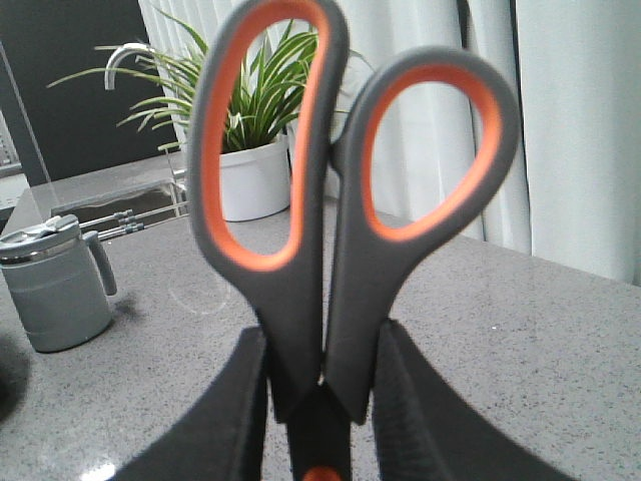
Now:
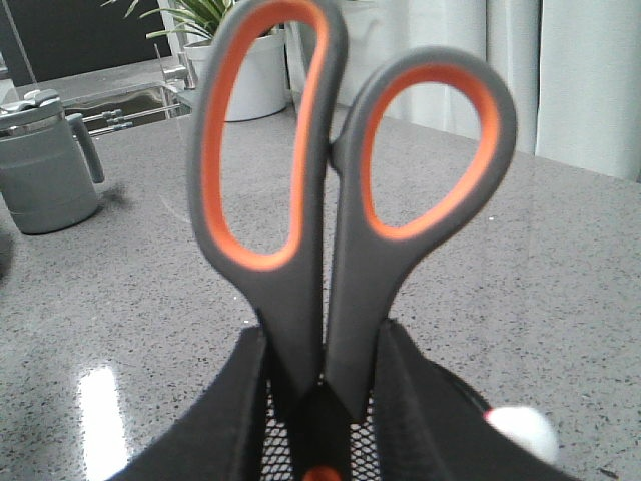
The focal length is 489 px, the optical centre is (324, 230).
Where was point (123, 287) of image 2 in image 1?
[135, 412]
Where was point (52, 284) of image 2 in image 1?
[66, 409]
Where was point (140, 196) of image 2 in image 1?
[151, 307]
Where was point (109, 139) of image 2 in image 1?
[121, 244]
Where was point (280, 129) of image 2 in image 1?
[286, 229]
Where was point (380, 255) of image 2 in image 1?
moved
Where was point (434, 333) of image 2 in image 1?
hidden
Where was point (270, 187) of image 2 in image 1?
hidden
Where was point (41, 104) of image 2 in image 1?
[61, 229]
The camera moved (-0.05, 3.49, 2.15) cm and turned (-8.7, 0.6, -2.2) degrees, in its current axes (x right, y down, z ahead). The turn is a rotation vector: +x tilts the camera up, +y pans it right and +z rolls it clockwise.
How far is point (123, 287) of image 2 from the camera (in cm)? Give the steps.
Same point in image 1: (135, 412)
Lens distortion: small
With the camera's turn undone = (135, 412) rotated by (8.7, -0.6, 2.2) degrees = (132, 325)
Parallax in y = 325 - 287 = 38 px
Pixels from centre = 325 - 230 = 95 px
Depth = (focal length * move down - pixels from centre * move ahead) / parallax = (489 * 3.49 - 95 * 2.15) / 38 = (1706.61 - 204.25) / 38 = 1502.36 / 38 = 39.5 cm
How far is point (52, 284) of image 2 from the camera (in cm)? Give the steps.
Same point in image 1: (66, 409)
Lens distortion: small
With the camera's turn undone = (66, 409) rotated by (8.7, -0.6, 2.2) degrees = (65, 320)
Parallax in y = 320 - 284 = 36 px
Pixels from centre = 320 - 230 = 90 px
Depth = (focal length * move down - pixels from centre * move ahead) / parallax = (489 * 3.49 - 90 * 2.15) / 36 = (1706.61 - 193.5) / 36 = 1513.11 / 36 = 42.0 cm
